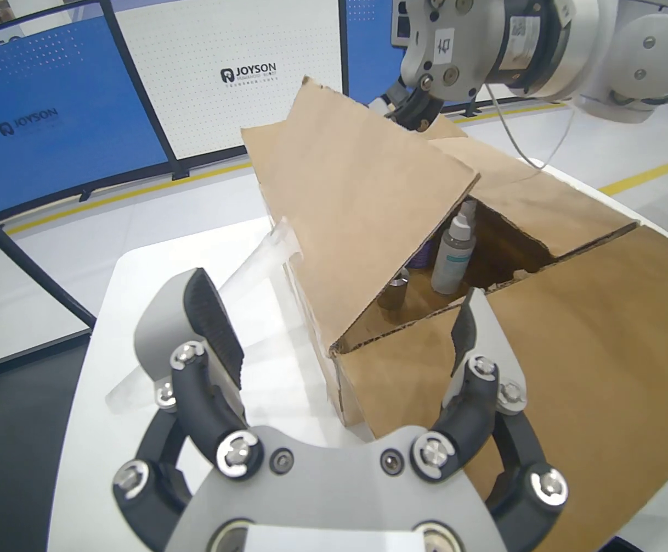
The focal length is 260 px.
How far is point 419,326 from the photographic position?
0.159 metres

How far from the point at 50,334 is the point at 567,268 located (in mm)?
1767

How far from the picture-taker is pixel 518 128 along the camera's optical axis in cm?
237.8

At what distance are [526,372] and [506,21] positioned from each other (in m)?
0.204

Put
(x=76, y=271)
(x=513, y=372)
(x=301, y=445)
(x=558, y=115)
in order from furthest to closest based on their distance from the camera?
1. (x=558, y=115)
2. (x=76, y=271)
3. (x=513, y=372)
4. (x=301, y=445)

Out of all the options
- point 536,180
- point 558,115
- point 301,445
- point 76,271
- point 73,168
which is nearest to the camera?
point 301,445

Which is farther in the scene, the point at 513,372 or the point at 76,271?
the point at 76,271

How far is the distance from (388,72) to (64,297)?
8.983 ft

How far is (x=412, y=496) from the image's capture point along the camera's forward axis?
5.3 centimetres

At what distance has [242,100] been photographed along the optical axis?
2025mm

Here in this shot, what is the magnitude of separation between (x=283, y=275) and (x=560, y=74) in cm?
37.5

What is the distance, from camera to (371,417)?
0.410 ft

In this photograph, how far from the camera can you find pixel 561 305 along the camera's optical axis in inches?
6.26

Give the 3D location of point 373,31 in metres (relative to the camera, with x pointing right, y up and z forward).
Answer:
(0.315, 1.969, 2.014)

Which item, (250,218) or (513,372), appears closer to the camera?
(513,372)

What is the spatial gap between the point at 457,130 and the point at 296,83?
7.321 ft

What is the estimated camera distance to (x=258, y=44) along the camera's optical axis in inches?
71.74

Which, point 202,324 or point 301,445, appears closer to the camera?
point 301,445

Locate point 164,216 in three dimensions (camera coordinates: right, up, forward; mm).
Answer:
(-1190, 416, 1802)

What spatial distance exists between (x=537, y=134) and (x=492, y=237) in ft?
9.092

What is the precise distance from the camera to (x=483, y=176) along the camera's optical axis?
277 mm

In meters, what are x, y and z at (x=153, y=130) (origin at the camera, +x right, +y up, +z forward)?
(-1.387, 1.109, 1.937)

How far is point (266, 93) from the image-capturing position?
2048 mm
